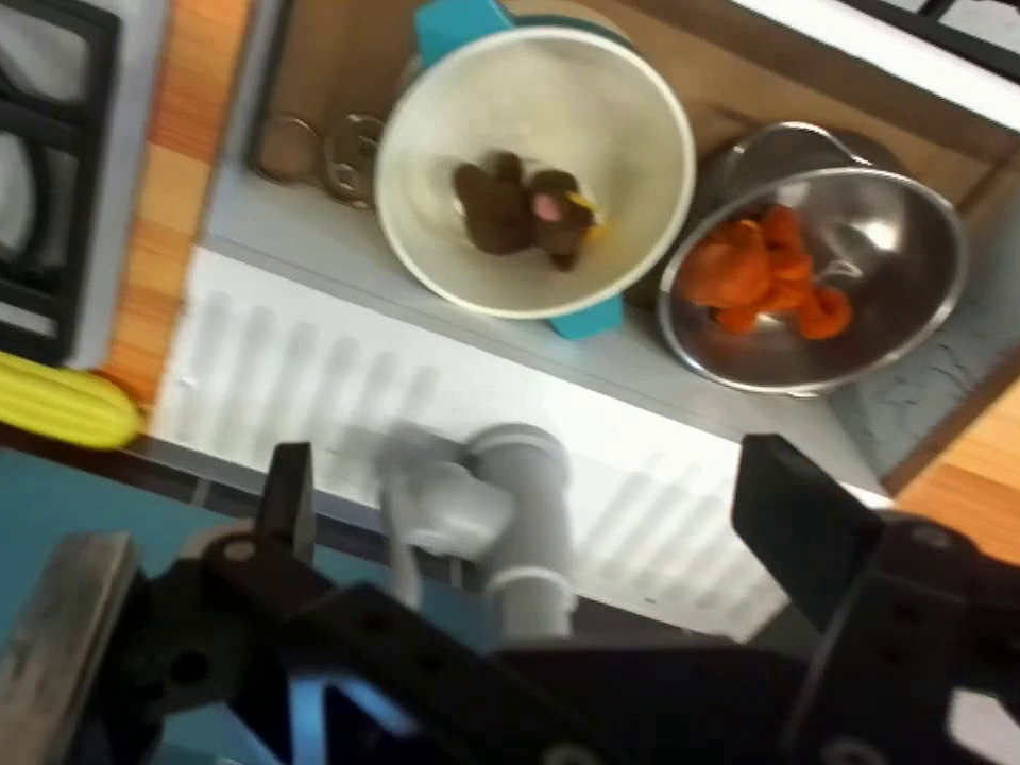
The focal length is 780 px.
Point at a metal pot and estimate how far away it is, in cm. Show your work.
Pixel: (884, 226)
Edge pixels: (768, 393), (870, 142)
Apparent size = √((870 - 768)² + (393 - 142)²) = 271 px
Actual size ≈ 12.0 cm
Distance = focal length · actual size / apparent size = 780 · 12.0 / 271 = 34.5 cm
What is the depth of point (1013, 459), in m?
0.335
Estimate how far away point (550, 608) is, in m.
0.283
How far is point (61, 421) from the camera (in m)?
0.337
